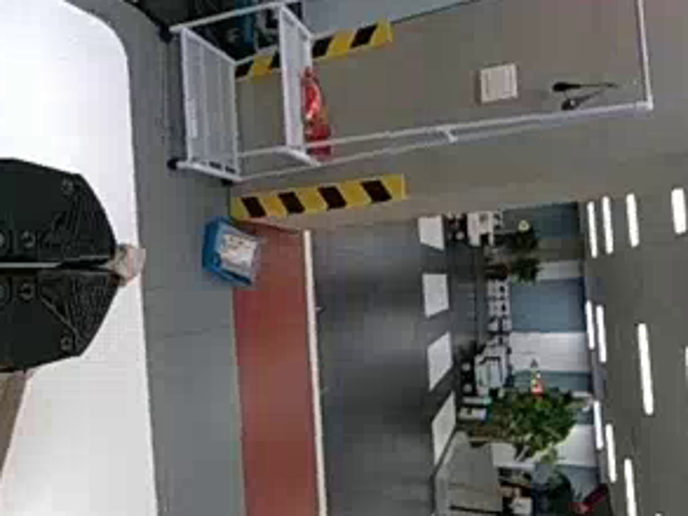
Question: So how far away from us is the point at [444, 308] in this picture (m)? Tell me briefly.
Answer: 7.93 metres.

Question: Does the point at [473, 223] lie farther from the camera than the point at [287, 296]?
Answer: Yes.

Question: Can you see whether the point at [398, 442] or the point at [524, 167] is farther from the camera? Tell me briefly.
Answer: It's the point at [398, 442].

